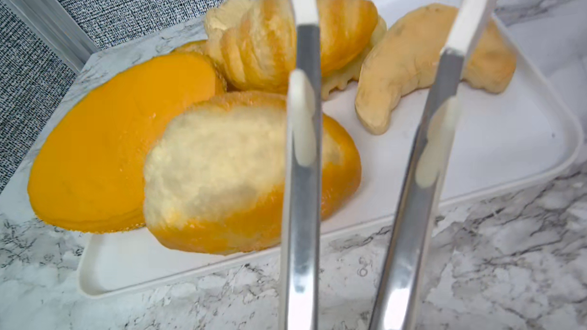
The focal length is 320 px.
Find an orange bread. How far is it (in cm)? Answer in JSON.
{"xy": [85, 176], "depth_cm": 24.1}
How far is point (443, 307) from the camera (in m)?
0.18
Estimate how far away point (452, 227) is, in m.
0.20
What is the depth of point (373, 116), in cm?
24.5
